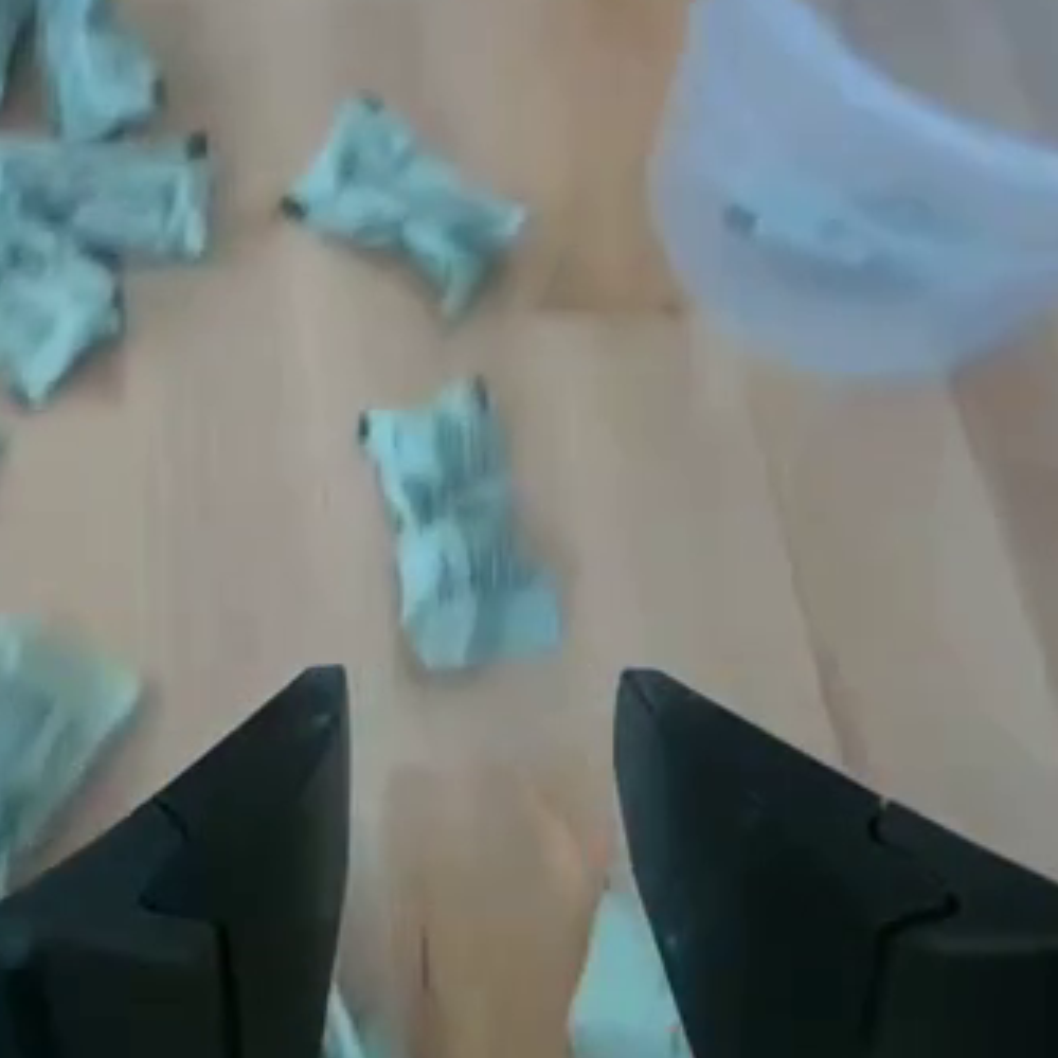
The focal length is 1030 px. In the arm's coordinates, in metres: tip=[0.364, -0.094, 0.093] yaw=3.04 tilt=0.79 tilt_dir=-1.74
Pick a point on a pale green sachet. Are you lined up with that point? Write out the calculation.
Pale green sachet: at (379, 195)
Spot straight below the gripper: (418, 838)
Error right in the image ≈ -0.008 m
Error up in the image ≈ 0.132 m
Image right, in the arm's axes = (cos(yaw), sin(yaw)) = (cos(3.04), sin(3.04)) = (-0.995, 0.101)
Image up, in the arm's axes = (-sin(yaw), cos(yaw)) = (-0.101, -0.995)
Move = error right · image right + error up · image up = -0.008 · (-0.995, 0.101) + 0.132 · (-0.101, -0.995) = (-0.005, -0.132) m
New position = tip + move = (0.364, -0.094) + (-0.005, -0.132) = (0.359, -0.226) m
Distance to move = √((-0.005)² + (-0.132)²) = 0.132 m
Lined up (within 0.02 m)? 0.132 ≥ 0.02, so no
